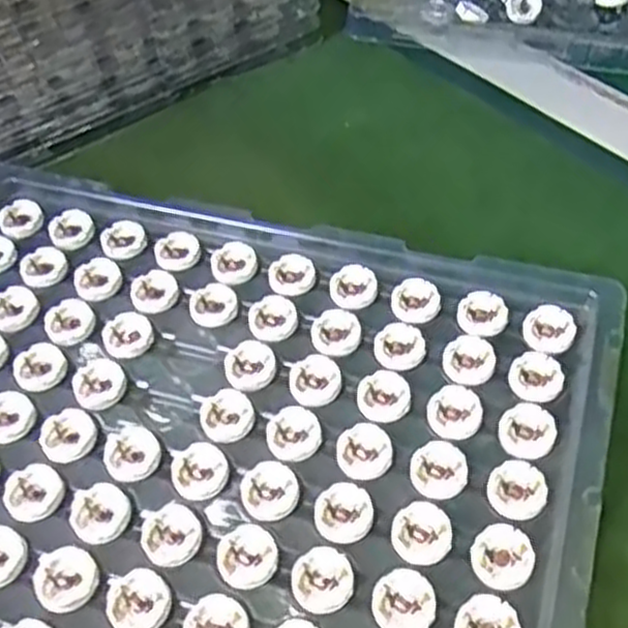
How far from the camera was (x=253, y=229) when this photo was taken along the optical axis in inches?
17.09

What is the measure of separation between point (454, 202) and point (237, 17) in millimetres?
189

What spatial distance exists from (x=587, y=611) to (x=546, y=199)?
0.221m

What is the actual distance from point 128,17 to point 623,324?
315 millimetres

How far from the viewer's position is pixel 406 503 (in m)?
0.335

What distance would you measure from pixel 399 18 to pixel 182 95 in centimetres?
15.5

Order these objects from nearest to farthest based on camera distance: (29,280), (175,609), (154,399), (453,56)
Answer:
1. (175,609)
2. (154,399)
3. (29,280)
4. (453,56)

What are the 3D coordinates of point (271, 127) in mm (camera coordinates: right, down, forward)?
(-25, -111, 493)

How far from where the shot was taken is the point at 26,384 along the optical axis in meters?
0.387

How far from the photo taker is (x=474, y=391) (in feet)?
1.194

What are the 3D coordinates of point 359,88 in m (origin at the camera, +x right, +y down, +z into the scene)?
(0.028, -0.138, 0.500)

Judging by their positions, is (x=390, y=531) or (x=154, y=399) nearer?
(x=390, y=531)

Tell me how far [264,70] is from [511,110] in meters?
0.162

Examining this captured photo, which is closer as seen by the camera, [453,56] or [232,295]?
[232,295]

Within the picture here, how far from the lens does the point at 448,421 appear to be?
355mm

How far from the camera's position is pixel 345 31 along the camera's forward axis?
1.820 feet

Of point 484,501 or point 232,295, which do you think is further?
point 232,295

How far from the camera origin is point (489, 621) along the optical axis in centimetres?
30.3

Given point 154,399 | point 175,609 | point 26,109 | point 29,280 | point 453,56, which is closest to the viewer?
point 175,609

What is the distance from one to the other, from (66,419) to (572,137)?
0.313 meters

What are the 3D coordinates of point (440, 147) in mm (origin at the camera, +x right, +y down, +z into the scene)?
(71, -94, 461)

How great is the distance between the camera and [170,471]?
0.351 metres

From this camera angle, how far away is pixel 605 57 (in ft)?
1.720
